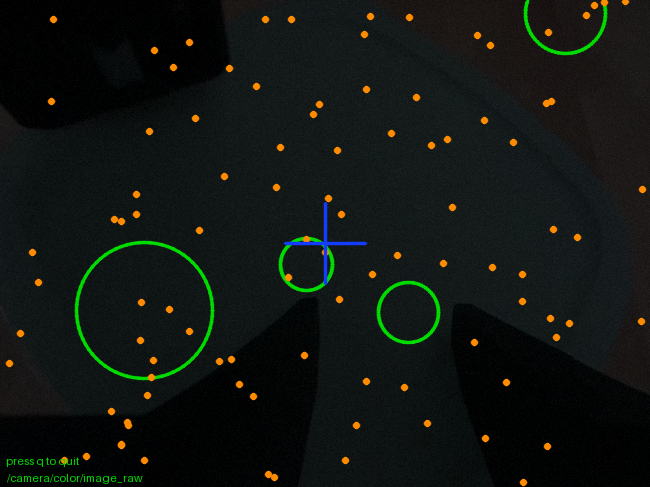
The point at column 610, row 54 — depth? 28.4 cm
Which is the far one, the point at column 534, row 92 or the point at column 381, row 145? The point at column 534, row 92
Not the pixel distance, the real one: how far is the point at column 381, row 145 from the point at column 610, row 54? 21.3 cm
